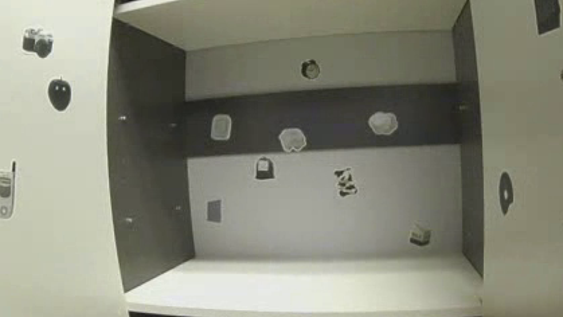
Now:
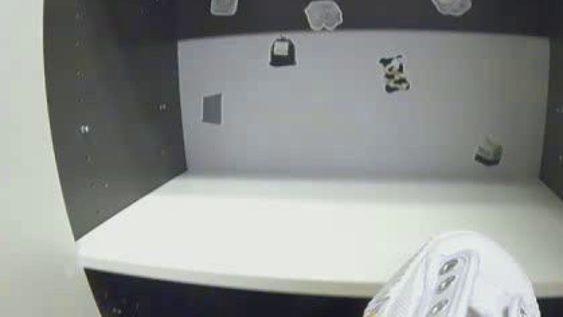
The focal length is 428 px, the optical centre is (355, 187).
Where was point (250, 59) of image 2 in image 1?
[241, 174]
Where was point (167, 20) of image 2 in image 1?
[180, 142]
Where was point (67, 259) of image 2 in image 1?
[119, 303]
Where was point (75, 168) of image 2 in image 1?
[124, 245]
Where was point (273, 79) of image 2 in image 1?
[258, 189]
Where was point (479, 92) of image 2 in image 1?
[409, 191]
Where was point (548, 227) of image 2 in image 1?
[454, 281]
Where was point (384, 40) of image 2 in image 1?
[337, 157]
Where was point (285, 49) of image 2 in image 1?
[266, 166]
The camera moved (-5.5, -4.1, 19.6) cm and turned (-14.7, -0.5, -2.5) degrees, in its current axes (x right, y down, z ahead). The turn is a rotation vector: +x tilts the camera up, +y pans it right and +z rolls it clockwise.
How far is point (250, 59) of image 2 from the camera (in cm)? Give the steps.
Match in image 1: (241, 174)
Lens distortion: too large to triangulate
Depth by eye ~ 53.5 cm
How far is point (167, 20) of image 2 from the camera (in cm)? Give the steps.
Match in image 1: (180, 142)
Lens distortion: too large to triangulate
Depth by eye ~ 49.2 cm
